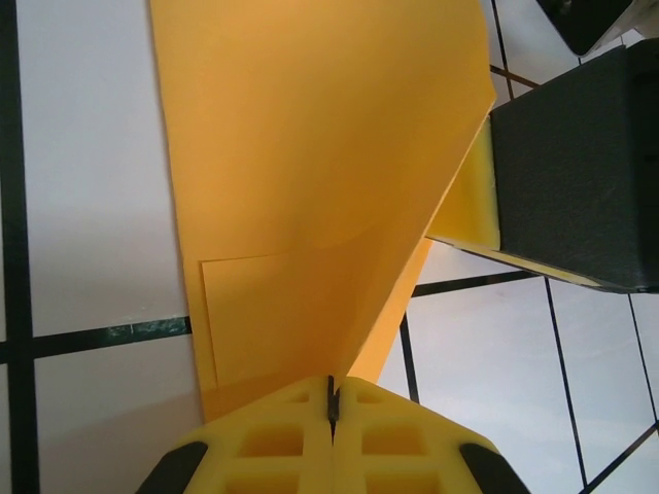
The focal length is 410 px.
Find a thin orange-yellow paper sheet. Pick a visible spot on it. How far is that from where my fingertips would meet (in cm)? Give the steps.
Where the fingertips would meet: pixel (333, 397), depth ~ 9.4 cm
Thin orange-yellow paper sheet: pixel (323, 118), depth ~ 12.8 cm
Forward = object depth - fingertip depth = 12.8 - 9.4 = 3.4 cm
Right of the fingertips ~ -0.3 cm
Down from the fingertips ~ -7.5 cm
Straight-line distance = sqrt(forward**2 + right**2 + down**2) = sqrt(3.4**2 + (-0.3)**2 + (-7.5)**2) = 8.2 cm
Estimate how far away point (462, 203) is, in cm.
10.7
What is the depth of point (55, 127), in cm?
8.4
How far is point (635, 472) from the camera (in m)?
0.213
